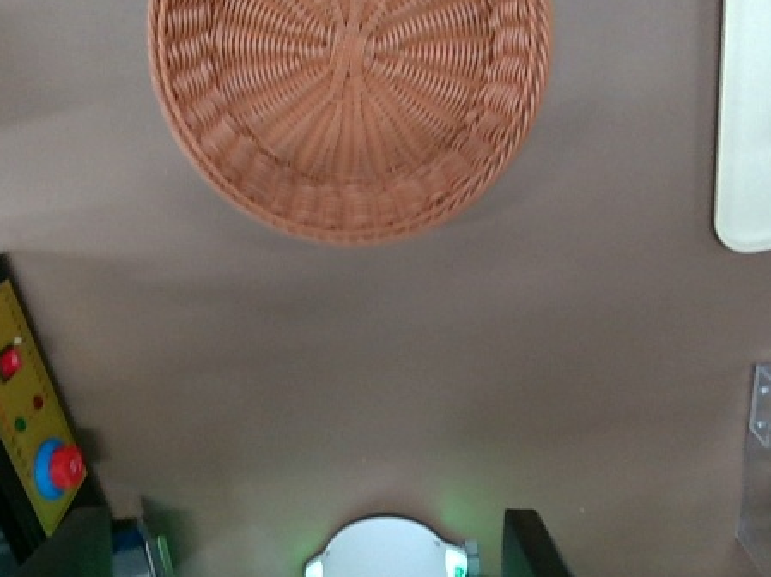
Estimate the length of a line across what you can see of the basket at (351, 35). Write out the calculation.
Physical span ≈ 29.1 cm
Opposite edges: (151, 64), (548, 64)
Span in pixels = 548 − 151 = 397 px
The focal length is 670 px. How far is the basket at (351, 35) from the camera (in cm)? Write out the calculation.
Distance = focal length × physical span ÷ span in pixels = 670 × 29.1 ÷ 397 = 49.1 cm
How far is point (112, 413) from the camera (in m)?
0.70
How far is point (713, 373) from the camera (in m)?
0.66
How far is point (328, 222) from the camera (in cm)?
55.2
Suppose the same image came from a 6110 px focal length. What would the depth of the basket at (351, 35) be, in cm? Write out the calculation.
Distance = focal length × physical span ÷ span in pixels = 6110 × 29.1 ÷ 397 = 447.9 cm
